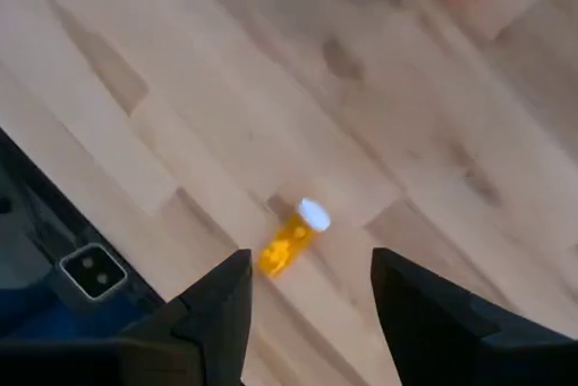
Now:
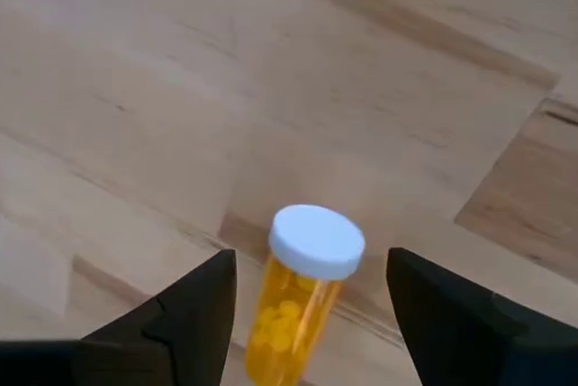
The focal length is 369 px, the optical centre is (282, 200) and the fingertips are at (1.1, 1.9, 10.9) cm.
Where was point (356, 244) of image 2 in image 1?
[327, 221]
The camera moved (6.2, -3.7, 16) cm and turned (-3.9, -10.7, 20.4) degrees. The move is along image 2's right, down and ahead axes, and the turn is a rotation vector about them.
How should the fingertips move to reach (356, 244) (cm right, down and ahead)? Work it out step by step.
In image 1: (327, 221)
Lens distortion: small
With the camera's turn undone = (327, 221) rotated by (3.9, 10.7, -20.4) degrees = (398, 166)
Parallax in y = 166 - 244 = -78 px
Pixels from centre = 166 - 200 = -34 px
Depth = (focal length · move down - pixels from centre · move ahead) / parallax = (369 · (-3.7) - (-34) · 16) / (-78) = (-1365.3 - (-544)) / (-78) = -821.3 / (-78) = 10.5 cm
Right of the camera = (x - centre x) · depth / focal length = (356 - 282) · 10.5 / 369 = 2.1 cm
Down from the camera = (y - centre y) · depth / focal length = (244 - 200) · 10.5 / 369 = 1.3 cm
Offset = (right, down, depth) - fingertips = (2.1, 1.3, 10.5) - (1.1, 1.9, 10.9) = (1.0, -0.6, -0.4) cm
Would the fingertips close on that exact spot? yes
